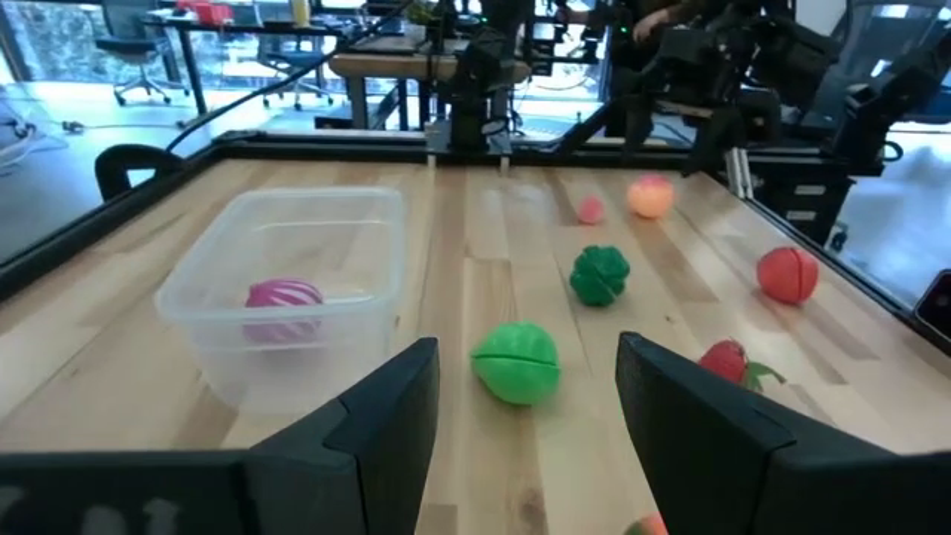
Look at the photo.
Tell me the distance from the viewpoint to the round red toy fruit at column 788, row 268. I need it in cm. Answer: 41
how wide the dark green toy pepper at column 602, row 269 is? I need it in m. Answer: 0.04
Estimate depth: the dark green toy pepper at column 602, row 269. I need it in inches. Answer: 15
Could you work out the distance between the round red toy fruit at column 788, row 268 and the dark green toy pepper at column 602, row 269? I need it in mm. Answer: 166
